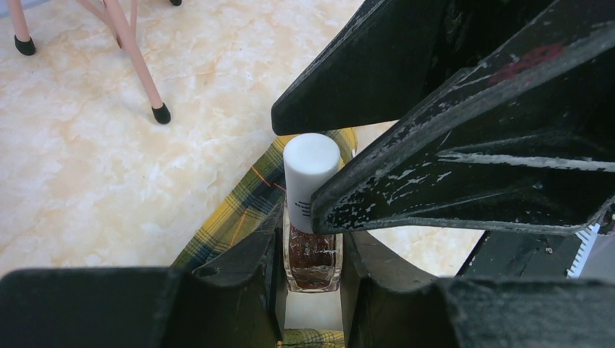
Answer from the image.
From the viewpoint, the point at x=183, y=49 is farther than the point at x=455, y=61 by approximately 36 cm.
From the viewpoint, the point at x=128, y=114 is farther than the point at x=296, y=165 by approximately 34 cm.
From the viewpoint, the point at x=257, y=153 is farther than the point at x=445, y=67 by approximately 31 cm.
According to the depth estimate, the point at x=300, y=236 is 10 cm from the camera.
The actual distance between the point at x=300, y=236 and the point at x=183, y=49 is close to 48 cm.
